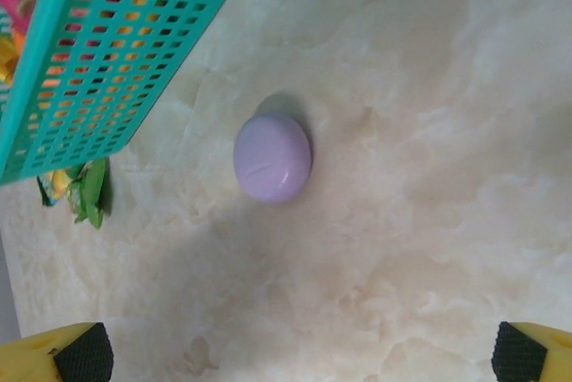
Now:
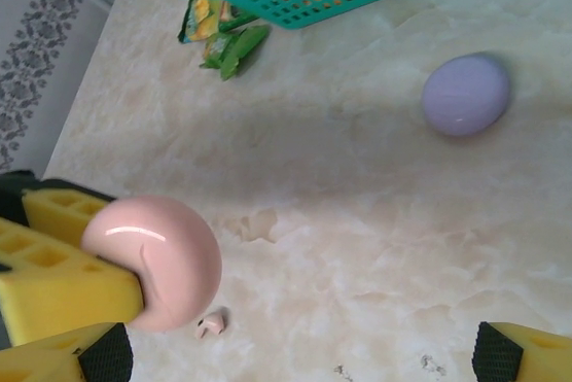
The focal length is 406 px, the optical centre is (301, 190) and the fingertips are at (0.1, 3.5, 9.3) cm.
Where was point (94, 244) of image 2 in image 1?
out of view
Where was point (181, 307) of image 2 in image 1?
out of view
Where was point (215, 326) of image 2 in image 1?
out of view
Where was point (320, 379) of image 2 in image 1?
out of view
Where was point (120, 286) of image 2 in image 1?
out of view
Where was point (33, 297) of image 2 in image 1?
out of view
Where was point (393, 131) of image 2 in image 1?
[243, 213]
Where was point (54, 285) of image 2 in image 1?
out of view
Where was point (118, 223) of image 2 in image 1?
out of view
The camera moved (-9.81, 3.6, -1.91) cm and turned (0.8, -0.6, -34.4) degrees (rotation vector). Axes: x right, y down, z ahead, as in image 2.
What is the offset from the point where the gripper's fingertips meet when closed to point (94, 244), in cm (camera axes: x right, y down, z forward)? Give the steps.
In image 1: out of view, so can't triangulate
Depth by eye ~ 13.0 cm
Right of the camera = (x - centre x) * depth / focal length = (94 - 301) * 13.0 / 406 = -6.6 cm
Down from the camera = (y - centre y) * depth / focal length = (244 - 190) * 13.0 / 406 = 1.7 cm
Offset = (right, down, depth) - fingertips = (-6.6, 1.7, 13.0) - (0.1, 3.5, 9.3) = (-6.7, -1.8, 3.7) cm
If I closed now, would that point be between the fingertips? no
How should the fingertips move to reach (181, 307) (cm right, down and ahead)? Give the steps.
In image 1: out of view, so can't triangulate
Depth by eye ~ 13.4 cm
Right of the camera = (x - centre x) * depth / focal length = (181 - 301) * 13.4 / 406 = -4.0 cm
Down from the camera = (y - centre y) * depth / focal length = (307 - 190) * 13.4 / 406 = 3.9 cm
Offset = (right, down, depth) - fingertips = (-4.0, 3.9, 13.4) - (0.1, 3.5, 9.3) = (-4.1, 0.4, 4.1) cm
If I closed now, would that point be between the fingertips? no
